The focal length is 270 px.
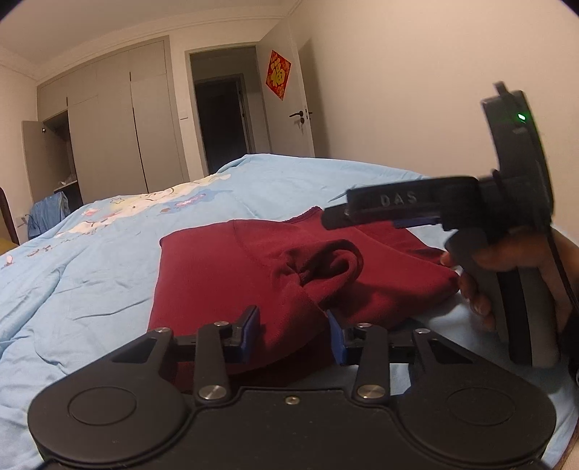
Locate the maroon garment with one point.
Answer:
(231, 274)

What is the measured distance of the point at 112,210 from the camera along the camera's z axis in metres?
1.246

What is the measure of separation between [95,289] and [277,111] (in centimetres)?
265.9

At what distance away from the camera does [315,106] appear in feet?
8.484

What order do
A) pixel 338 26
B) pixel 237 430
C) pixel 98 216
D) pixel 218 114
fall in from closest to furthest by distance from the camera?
pixel 237 430 < pixel 98 216 < pixel 338 26 < pixel 218 114

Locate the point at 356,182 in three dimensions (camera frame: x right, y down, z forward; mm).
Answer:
(154, -158, 634)

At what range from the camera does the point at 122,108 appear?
2.184 meters

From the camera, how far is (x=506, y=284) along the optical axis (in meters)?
0.133

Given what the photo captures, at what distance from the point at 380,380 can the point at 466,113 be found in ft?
5.321

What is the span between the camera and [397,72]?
1457 mm

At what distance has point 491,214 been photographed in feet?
0.424

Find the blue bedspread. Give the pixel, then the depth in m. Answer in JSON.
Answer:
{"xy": [90, 260], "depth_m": 0.467}

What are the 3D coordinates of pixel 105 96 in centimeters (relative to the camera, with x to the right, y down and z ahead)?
(-202.4, -164.2, 205.5)

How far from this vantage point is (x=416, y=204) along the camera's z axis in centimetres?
15.6

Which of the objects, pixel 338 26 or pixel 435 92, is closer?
pixel 435 92

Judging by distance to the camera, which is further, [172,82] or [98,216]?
[172,82]

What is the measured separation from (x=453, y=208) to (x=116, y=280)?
17.41 inches

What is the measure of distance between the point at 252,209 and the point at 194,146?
2475 mm

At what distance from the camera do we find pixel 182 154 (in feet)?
8.585
